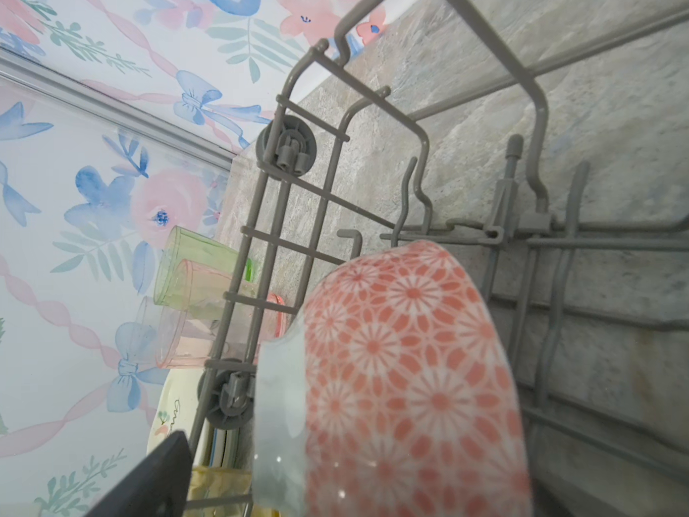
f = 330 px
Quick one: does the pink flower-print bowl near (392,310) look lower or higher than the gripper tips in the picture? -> higher
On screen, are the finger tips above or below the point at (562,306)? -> below
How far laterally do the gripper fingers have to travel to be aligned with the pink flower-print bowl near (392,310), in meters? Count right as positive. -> 0.015
